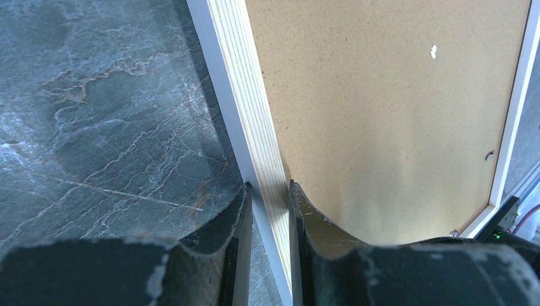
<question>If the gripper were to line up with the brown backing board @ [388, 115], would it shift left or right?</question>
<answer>right</answer>
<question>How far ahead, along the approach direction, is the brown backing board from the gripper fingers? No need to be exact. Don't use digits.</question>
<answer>sixty-four millimetres</answer>
